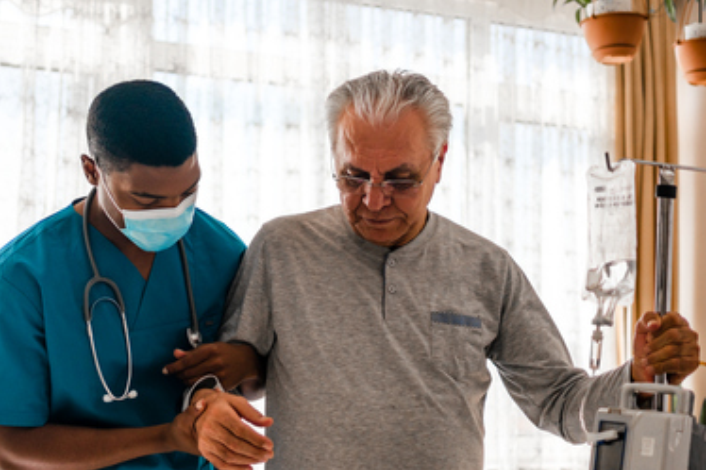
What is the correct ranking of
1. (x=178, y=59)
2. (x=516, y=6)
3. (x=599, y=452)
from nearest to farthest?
(x=599, y=452) → (x=178, y=59) → (x=516, y=6)

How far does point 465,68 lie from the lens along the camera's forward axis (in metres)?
4.09

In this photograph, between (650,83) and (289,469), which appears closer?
(289,469)

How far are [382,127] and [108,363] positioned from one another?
50cm

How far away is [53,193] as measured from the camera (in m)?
3.29

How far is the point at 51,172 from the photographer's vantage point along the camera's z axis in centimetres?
329

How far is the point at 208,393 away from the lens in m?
1.40

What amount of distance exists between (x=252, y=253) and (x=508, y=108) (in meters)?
2.62

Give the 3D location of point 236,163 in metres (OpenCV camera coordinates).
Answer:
(-0.37, -0.23, 3.60)

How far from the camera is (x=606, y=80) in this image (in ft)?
14.4

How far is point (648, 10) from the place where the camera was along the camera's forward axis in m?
4.51

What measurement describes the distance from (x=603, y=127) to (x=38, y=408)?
128 inches

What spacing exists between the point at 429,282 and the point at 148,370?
1.38 feet

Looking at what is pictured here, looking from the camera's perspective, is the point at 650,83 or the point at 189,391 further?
the point at 650,83

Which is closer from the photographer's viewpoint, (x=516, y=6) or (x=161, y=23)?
(x=161, y=23)

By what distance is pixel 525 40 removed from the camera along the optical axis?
13.9 ft

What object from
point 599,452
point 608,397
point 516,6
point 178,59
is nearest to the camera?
point 599,452

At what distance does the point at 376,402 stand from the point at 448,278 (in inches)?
8.7

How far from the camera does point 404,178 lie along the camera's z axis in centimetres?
159

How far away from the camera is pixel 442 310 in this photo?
1.62 m

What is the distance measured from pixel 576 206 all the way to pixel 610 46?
82cm

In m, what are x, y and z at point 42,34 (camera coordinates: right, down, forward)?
(-0.91, -0.59, 3.29)

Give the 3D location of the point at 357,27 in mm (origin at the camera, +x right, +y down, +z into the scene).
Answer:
(12, -691, 3846)
